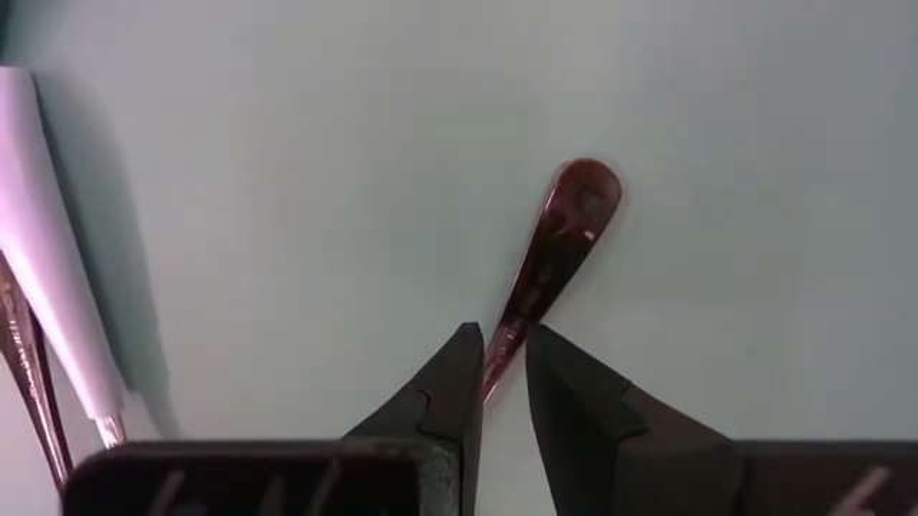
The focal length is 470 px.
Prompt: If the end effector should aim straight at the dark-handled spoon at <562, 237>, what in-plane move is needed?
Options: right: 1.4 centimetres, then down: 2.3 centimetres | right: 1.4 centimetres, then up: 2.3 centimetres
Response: right: 1.4 centimetres, then up: 2.3 centimetres

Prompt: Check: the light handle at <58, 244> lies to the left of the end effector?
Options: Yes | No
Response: Yes

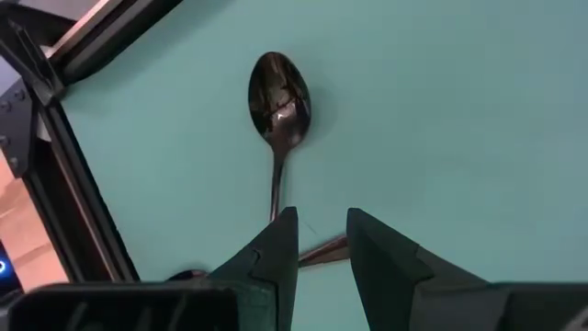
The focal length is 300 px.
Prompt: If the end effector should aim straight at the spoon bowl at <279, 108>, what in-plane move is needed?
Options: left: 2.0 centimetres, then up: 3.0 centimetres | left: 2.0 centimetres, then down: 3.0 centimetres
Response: left: 2.0 centimetres, then up: 3.0 centimetres

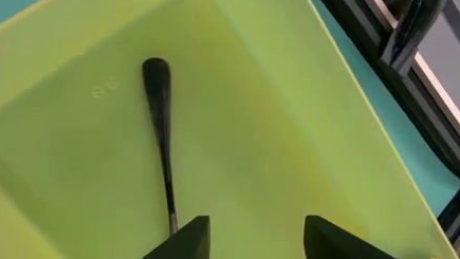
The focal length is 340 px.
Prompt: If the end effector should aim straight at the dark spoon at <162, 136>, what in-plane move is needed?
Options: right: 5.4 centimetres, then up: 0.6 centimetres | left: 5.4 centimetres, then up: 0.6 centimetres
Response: left: 5.4 centimetres, then up: 0.6 centimetres

